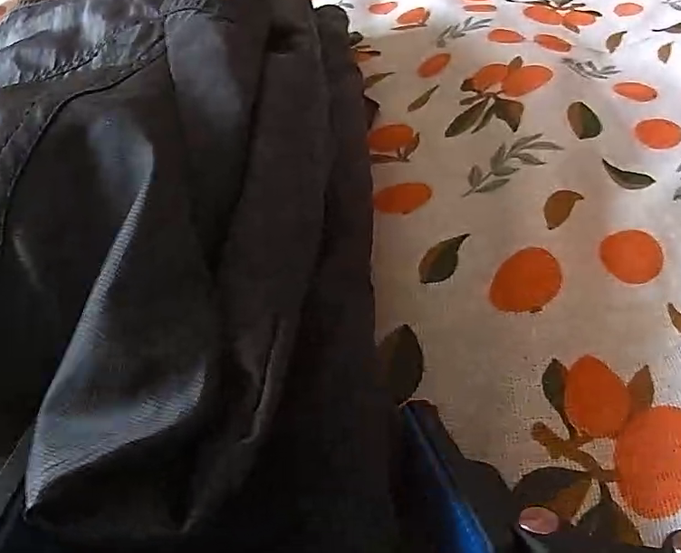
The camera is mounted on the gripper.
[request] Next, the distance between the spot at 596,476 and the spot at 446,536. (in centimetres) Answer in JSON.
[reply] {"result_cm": 6.0}
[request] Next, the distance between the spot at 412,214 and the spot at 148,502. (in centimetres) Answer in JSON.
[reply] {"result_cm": 14.1}
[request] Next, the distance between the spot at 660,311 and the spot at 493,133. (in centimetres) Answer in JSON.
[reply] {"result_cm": 10.5}
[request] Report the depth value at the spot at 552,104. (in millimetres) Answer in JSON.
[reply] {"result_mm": 230}
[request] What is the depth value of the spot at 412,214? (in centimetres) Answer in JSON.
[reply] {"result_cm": 19.9}
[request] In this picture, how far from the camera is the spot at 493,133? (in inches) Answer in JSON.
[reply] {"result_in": 8.7}
